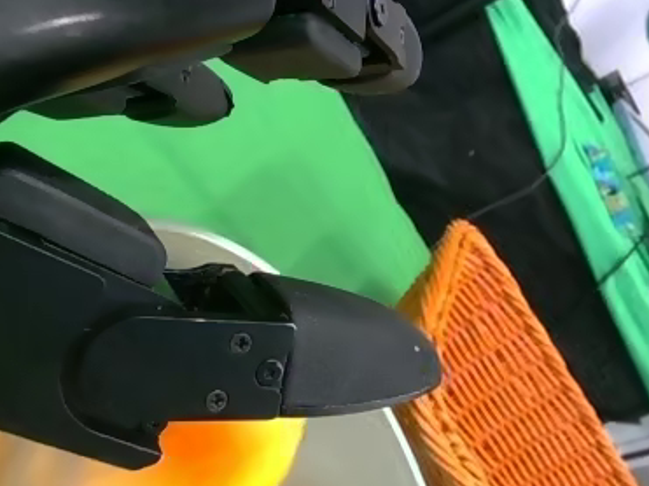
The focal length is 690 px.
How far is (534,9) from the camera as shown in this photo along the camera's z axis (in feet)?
3.530

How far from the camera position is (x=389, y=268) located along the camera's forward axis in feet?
1.716

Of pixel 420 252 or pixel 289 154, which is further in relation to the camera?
pixel 420 252

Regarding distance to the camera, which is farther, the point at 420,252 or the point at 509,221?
the point at 509,221

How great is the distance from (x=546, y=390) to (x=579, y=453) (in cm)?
5.1

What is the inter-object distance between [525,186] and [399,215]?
1.204ft

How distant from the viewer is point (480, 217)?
907mm

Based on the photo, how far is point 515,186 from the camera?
2.918ft

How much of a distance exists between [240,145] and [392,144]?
0.520 metres

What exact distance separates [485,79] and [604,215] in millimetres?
239

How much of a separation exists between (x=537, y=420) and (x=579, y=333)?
1.689 ft

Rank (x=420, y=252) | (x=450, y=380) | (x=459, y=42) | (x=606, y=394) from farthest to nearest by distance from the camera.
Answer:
(x=606, y=394) > (x=459, y=42) > (x=420, y=252) > (x=450, y=380)

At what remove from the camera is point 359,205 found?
1.724 ft

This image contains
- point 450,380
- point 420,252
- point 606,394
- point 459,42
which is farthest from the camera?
point 606,394

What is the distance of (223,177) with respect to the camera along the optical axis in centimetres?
39.1

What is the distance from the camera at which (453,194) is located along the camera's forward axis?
0.908 metres

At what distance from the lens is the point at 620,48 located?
6.100 feet

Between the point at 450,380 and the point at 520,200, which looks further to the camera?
the point at 520,200

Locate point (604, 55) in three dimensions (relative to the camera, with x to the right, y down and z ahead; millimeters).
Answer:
(766, -516, 1880)

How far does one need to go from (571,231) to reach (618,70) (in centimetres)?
119.9

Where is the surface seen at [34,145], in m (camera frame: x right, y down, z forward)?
(-0.125, -0.042, 0.286)

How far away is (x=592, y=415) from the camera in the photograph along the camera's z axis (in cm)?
46.7

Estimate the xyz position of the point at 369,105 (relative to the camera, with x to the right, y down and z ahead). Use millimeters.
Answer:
(60, -184, 911)
